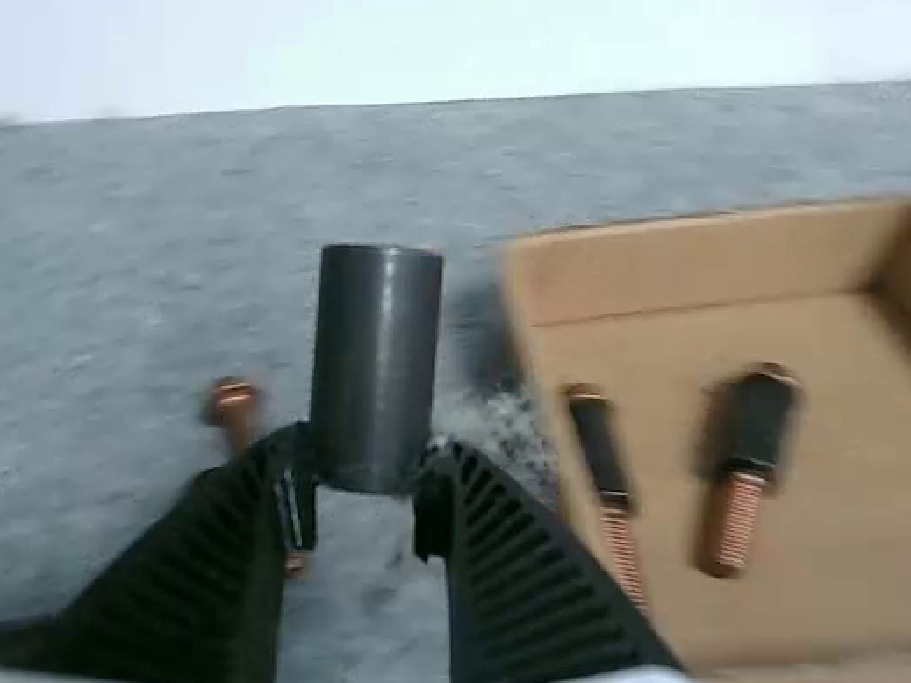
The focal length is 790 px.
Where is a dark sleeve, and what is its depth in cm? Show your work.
Pixel: (374, 360)
Edges: (366, 492), (383, 246)
Size in pixels = √((383 − 366)² + (492 − 246)²) = 247 px
Physical size ≈ 3.7 cm
Distance from the camera = focal length × physical size ÷ size in pixels = 790 × 3.7 ÷ 247 = 11.8 cm
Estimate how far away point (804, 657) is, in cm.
19.6
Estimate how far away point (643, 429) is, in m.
0.255
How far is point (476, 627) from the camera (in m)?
0.088
